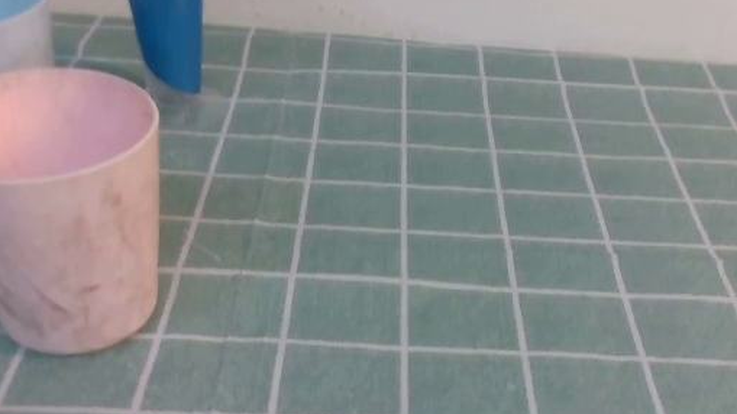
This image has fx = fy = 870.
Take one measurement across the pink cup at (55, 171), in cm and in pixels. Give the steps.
Real size ≈ 9.8 cm
Endpoints: (55, 67), (55, 352)
Size in the image = 352 - 67 = 285 px
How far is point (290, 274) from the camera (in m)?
0.353
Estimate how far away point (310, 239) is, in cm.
37.2
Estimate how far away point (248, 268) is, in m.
0.357
